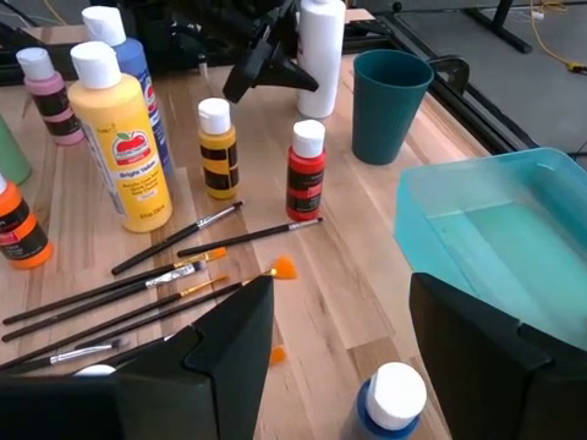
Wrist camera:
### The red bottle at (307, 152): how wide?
3.0 centimeters.

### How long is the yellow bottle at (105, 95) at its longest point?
16.1 centimeters.

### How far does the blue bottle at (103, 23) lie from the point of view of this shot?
30.3 centimeters.

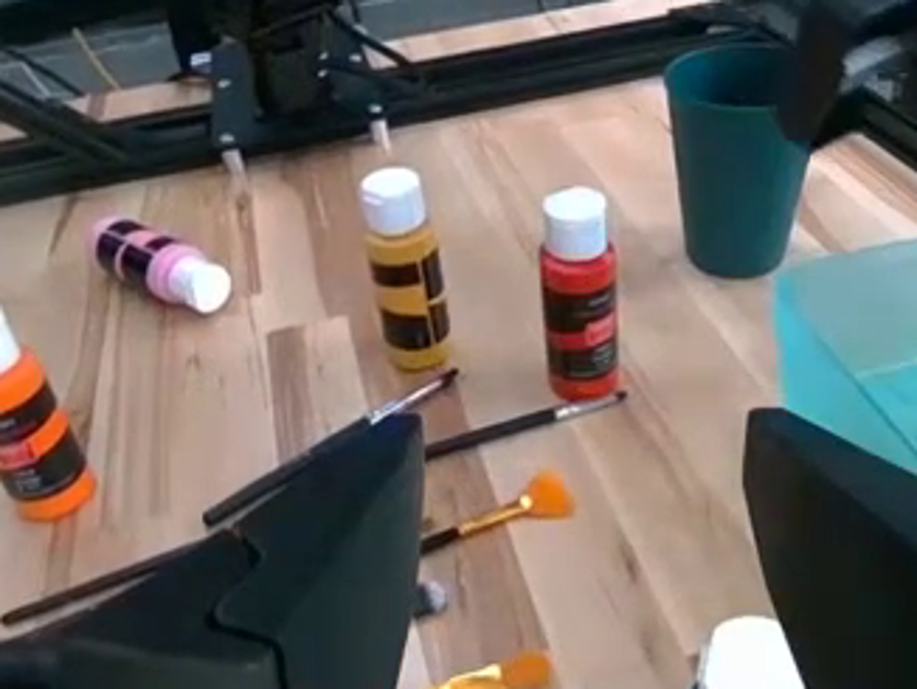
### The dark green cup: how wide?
6.5 centimeters.

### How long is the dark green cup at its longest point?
12.4 centimeters.

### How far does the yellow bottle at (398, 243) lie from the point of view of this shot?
41.5 centimeters.

